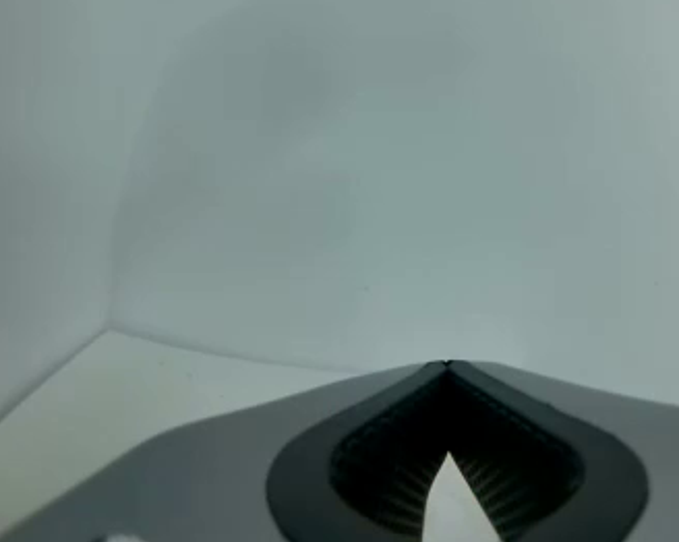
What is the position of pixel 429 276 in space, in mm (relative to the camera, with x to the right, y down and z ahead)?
(154, 12, 534)

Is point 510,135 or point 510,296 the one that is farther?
point 510,296

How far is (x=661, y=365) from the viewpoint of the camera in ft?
2.223

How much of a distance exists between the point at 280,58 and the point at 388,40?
0.600 ft

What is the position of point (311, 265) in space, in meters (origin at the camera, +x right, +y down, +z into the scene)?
(-0.044, -0.008, 0.514)

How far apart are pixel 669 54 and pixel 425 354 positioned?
120.2 cm

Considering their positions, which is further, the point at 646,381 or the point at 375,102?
the point at 646,381

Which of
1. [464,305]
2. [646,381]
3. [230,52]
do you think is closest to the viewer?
[230,52]

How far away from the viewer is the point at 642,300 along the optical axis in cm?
61.0

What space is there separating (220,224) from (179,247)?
7.4 centimetres

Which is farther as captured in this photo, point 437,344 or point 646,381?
point 646,381

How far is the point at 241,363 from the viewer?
20.41 inches

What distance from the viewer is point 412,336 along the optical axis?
0.552 meters

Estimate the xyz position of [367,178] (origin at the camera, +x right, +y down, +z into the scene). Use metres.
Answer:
(0.040, -0.147, 0.493)

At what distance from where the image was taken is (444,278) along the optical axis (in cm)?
53.7

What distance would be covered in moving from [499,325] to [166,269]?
0.592 m

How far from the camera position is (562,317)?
58.3cm

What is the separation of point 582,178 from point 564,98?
7.57 inches

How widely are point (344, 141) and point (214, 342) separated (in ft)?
1.239

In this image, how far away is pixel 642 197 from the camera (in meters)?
0.548

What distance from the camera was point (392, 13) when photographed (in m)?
0.434

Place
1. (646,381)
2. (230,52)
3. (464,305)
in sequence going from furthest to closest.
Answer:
1. (646,381)
2. (464,305)
3. (230,52)

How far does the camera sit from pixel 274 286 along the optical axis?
51.5cm
